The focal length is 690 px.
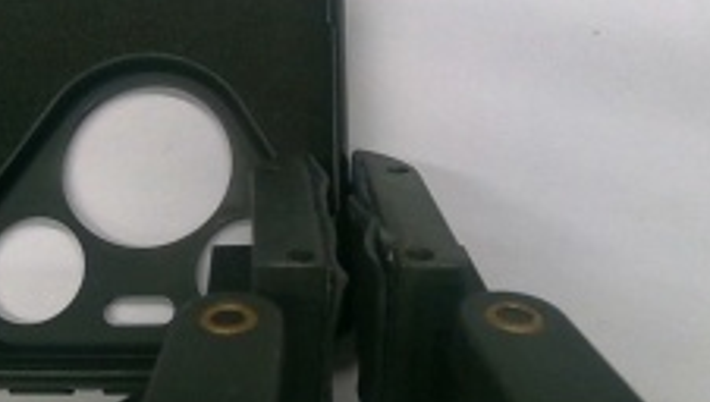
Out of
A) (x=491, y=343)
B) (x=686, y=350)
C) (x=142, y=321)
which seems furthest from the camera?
(x=686, y=350)

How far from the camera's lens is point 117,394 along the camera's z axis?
8.4 cm

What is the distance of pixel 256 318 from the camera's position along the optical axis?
0.221 feet

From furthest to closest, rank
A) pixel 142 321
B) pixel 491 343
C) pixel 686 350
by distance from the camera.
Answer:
pixel 686 350
pixel 142 321
pixel 491 343

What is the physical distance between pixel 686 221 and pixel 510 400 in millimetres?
75

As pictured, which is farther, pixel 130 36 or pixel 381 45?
pixel 381 45

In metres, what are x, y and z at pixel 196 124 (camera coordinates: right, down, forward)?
(-0.023, -0.011, 0.095)

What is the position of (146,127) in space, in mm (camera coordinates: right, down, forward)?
(-30, -10, 94)

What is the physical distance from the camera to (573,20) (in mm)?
128

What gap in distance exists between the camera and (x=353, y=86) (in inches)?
4.51

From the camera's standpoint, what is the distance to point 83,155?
0.091 meters

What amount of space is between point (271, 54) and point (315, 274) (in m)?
0.039

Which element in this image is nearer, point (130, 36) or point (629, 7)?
point (130, 36)

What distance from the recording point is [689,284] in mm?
118

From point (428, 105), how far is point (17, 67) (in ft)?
0.221

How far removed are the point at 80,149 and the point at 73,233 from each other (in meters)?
0.012

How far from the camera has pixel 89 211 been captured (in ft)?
0.294

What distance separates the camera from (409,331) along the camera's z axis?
0.247 ft

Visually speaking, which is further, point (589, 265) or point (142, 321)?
point (589, 265)

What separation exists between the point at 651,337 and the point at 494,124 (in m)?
0.042

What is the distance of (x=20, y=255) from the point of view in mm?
87

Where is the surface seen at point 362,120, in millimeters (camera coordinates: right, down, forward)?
(1, -13, 108)

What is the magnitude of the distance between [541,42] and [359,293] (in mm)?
67
